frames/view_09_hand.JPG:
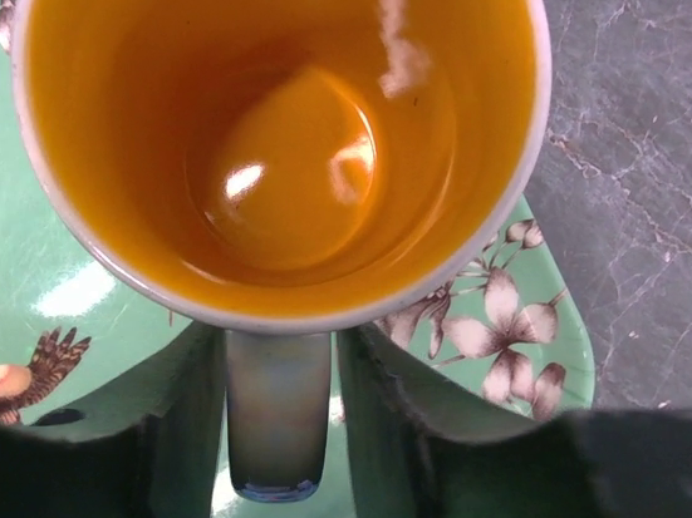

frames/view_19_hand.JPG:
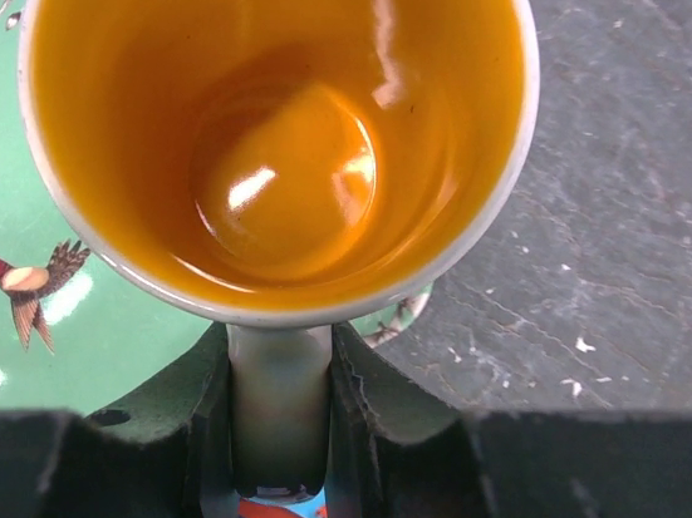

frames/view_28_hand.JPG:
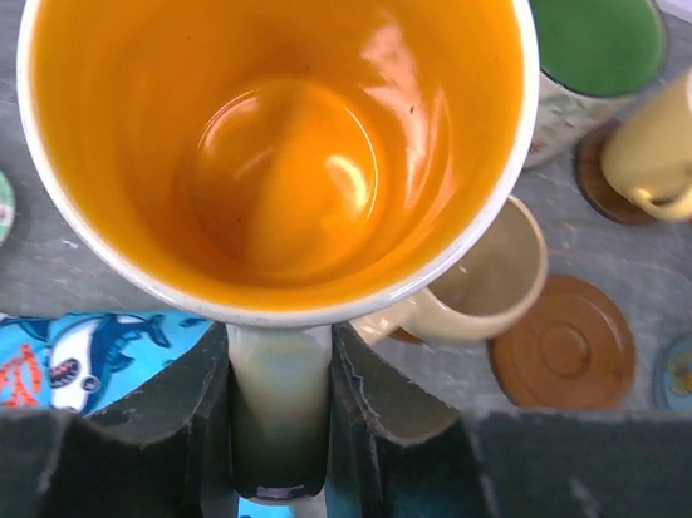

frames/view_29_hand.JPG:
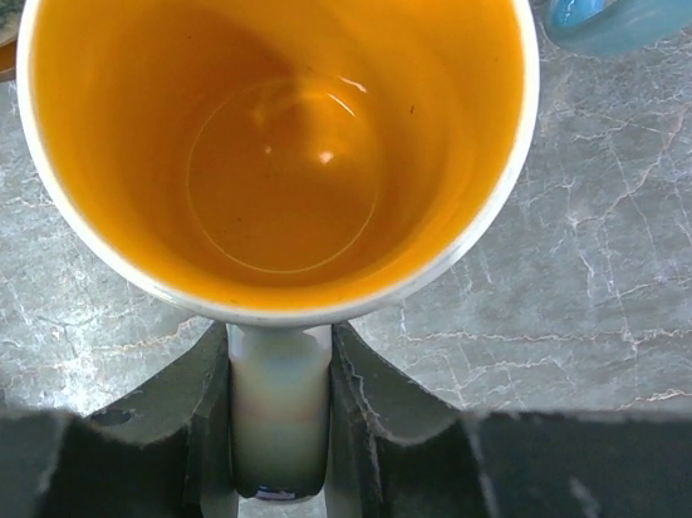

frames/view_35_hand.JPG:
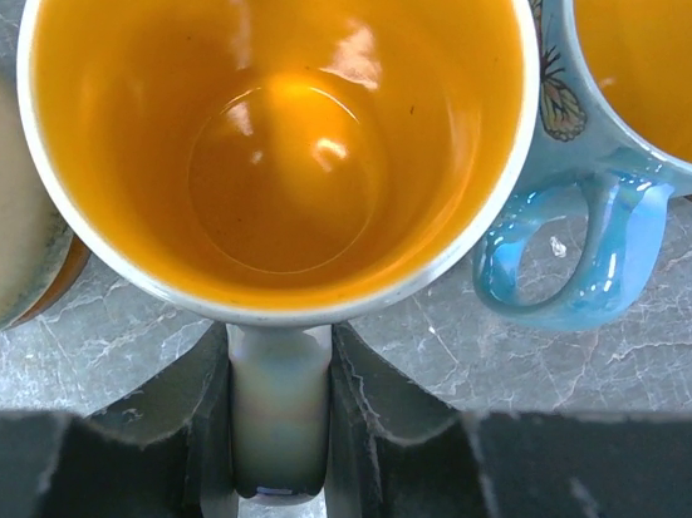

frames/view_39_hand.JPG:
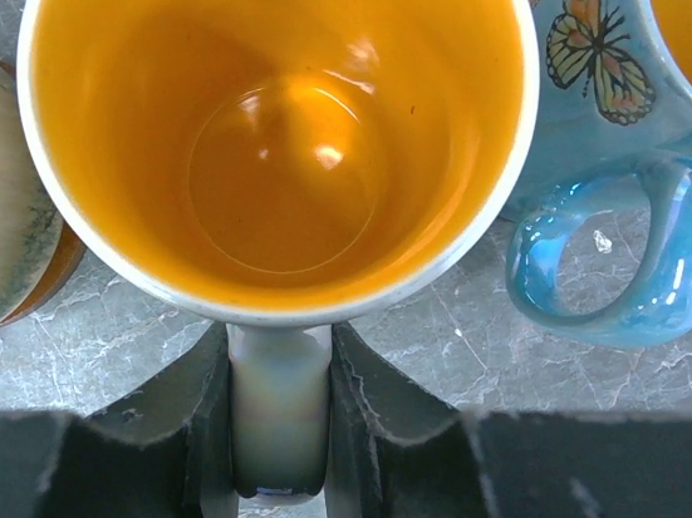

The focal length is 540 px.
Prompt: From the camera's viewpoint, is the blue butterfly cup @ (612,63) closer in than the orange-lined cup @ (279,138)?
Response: Yes

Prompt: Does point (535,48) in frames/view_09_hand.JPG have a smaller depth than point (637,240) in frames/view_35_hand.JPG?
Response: Yes

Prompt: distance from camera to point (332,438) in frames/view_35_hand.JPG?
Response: 0.098 metres

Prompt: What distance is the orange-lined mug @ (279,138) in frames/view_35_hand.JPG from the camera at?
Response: 0.153 metres

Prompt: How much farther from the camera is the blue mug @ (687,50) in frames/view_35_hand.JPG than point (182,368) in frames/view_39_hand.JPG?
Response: 0.103 metres

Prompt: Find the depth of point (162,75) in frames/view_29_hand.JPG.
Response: 0.123 metres

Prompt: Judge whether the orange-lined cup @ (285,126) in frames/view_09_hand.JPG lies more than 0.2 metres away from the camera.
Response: No

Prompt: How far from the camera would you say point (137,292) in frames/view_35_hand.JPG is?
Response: 0.225 metres

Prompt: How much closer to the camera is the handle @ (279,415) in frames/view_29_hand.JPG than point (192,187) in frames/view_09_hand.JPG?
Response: 0.039 metres

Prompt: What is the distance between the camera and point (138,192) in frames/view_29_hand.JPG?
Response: 0.117 metres

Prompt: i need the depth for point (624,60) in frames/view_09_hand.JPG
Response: 0.224 metres

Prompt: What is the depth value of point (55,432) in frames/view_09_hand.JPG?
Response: 0.060 metres

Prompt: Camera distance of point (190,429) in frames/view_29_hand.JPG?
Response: 0.065 metres

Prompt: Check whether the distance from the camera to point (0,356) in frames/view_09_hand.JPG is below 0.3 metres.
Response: Yes

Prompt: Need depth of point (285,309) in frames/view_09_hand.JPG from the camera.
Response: 0.085 metres

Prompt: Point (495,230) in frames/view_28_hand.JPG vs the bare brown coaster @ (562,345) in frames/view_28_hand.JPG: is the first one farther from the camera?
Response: No

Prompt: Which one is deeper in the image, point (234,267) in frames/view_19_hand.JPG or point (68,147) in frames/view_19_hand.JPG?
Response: Point (234,267) in frames/view_19_hand.JPG

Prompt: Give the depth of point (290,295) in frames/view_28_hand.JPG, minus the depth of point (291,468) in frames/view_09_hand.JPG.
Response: -0.031 metres

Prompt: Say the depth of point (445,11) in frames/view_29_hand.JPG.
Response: 0.109 metres

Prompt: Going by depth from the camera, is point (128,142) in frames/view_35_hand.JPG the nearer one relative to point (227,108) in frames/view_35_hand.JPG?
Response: Yes

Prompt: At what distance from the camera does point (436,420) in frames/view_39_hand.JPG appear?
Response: 0.073 metres

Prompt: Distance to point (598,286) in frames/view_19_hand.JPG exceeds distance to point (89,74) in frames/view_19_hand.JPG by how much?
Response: 0.234 metres

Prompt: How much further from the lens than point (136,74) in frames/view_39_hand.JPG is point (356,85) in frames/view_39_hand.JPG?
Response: 0.031 metres

